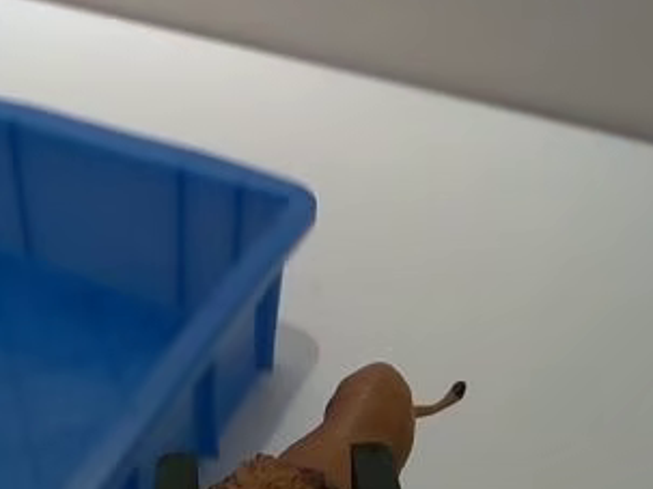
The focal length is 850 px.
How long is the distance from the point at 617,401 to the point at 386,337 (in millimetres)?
90

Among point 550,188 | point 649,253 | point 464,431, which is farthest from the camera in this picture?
point 550,188

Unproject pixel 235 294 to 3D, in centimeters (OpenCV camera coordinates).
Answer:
(-2.7, 1.5, 24.9)

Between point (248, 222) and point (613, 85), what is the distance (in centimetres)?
28.2

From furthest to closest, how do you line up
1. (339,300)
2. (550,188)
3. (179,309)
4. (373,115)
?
(373,115) → (550,188) → (339,300) → (179,309)

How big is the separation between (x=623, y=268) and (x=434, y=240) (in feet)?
0.281

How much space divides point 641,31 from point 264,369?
296 mm

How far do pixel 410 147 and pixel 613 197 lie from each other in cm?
10.5

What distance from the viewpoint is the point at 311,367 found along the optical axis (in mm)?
327

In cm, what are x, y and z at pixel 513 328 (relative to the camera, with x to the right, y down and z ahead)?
(7.7, 3.5, 35.8)

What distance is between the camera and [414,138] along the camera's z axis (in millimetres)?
470

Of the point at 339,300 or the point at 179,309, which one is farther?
the point at 339,300

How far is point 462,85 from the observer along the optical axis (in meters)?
0.522

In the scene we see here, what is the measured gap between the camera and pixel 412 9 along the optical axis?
0.506 m

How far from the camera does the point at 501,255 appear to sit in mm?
396

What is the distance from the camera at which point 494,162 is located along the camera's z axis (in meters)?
0.457

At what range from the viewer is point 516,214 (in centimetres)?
42.2

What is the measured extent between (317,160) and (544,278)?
0.429 feet

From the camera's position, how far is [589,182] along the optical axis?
45.1 centimetres

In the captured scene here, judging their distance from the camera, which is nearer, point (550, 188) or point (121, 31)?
point (550, 188)

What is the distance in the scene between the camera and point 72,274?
1.131 ft

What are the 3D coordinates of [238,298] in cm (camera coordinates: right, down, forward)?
(-2.6, 1.6, 24.8)

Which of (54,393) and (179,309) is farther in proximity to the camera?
(179,309)
